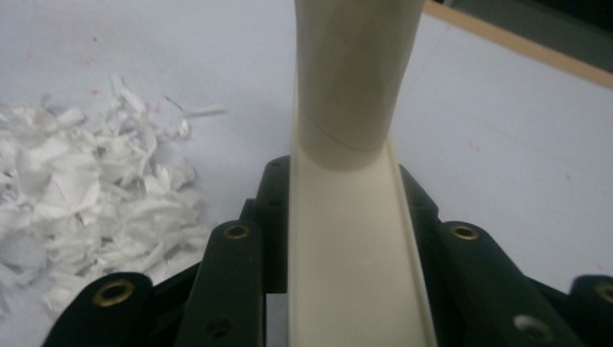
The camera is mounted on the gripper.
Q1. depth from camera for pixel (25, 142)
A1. Pixel (25, 142) lies at roughly 17.5 cm from the camera.

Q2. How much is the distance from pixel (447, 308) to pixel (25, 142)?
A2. The 3D distance between pixel (447, 308) and pixel (25, 142) comes to 22.1 cm.

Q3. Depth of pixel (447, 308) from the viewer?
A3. The distance between the lens and pixel (447, 308) is 6.5 cm.

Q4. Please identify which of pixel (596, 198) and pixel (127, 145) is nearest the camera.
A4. Measured from the camera, the closer of pixel (596, 198) and pixel (127, 145) is pixel (127, 145).

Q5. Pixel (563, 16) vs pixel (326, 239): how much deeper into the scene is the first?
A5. Measured from the camera, pixel (563, 16) sits behind pixel (326, 239) by 116.0 cm.

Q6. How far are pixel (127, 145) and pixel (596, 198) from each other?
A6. Going straight from pixel (127, 145) to pixel (596, 198) covers 32.2 cm.

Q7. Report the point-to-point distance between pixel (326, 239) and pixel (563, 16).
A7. The real-world distance between pixel (326, 239) and pixel (563, 16) is approximately 166.6 cm.

